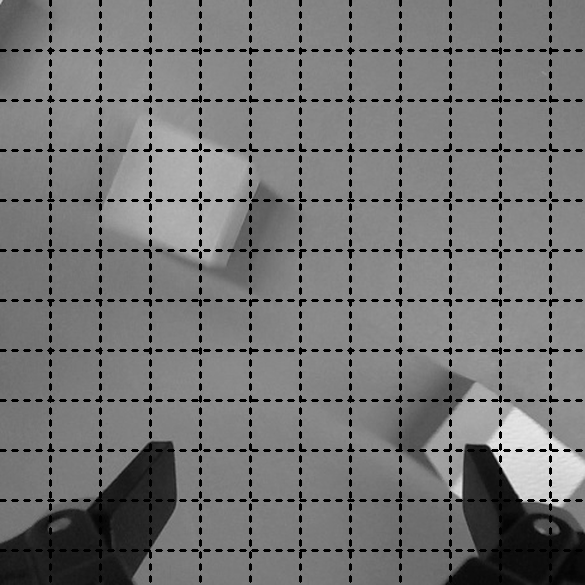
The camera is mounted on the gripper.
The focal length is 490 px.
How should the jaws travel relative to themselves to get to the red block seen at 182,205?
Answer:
78 millimetres to the left, 96 millimetres up and 102 millimetres forward to get there.
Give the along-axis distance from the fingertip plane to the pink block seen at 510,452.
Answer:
110 millimetres from the fingertips.
